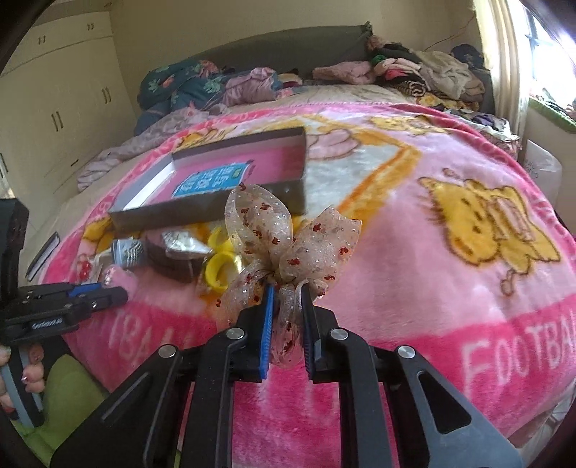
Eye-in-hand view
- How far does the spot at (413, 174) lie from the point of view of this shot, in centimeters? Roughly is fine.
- 26 centimeters
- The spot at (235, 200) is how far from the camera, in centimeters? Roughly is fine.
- 14 centimeters
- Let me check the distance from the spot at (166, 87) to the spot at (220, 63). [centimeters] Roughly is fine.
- 91 centimeters
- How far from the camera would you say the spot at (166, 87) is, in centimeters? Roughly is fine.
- 105 centimeters
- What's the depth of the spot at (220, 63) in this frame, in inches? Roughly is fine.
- 63 inches
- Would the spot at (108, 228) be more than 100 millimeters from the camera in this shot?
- yep
